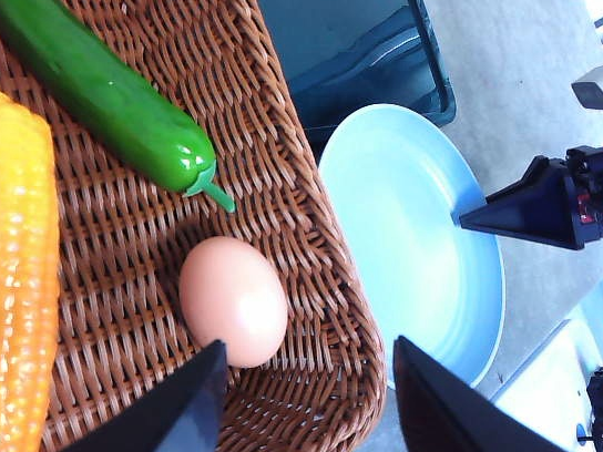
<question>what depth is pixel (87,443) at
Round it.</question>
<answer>0.08 metres</answer>
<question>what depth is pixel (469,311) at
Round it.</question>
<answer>0.39 metres</answer>
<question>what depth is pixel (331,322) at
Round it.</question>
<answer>0.24 metres</answer>
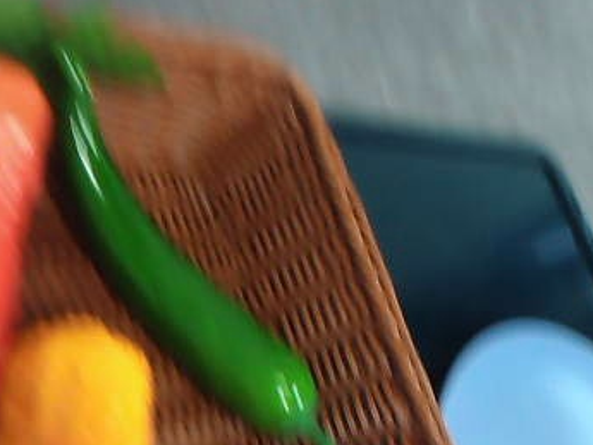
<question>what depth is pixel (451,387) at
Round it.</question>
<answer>0.38 metres</answer>
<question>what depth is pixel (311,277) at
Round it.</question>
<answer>0.33 metres</answer>
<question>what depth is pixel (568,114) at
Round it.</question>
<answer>0.62 metres</answer>
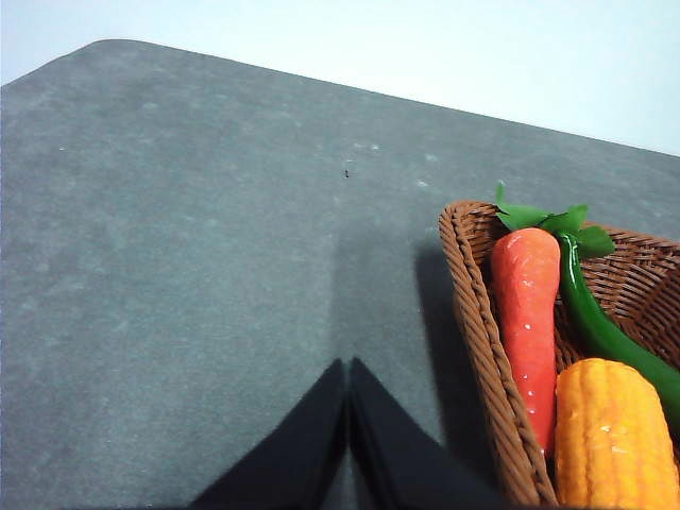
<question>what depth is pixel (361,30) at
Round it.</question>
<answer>0.67 metres</answer>
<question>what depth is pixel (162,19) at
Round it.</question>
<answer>0.66 metres</answer>
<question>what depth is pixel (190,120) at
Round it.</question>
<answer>0.50 metres</answer>
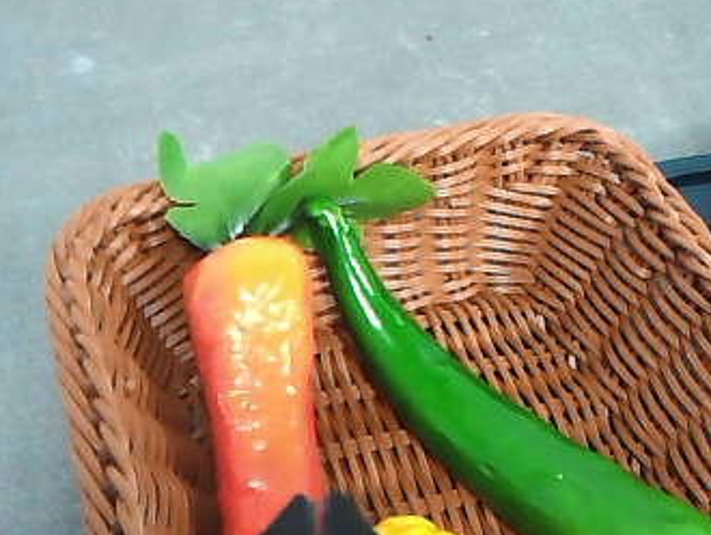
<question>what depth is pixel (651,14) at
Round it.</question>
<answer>0.49 metres</answer>
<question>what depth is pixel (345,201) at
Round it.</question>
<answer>0.31 metres</answer>
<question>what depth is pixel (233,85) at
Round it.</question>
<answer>0.44 metres</answer>
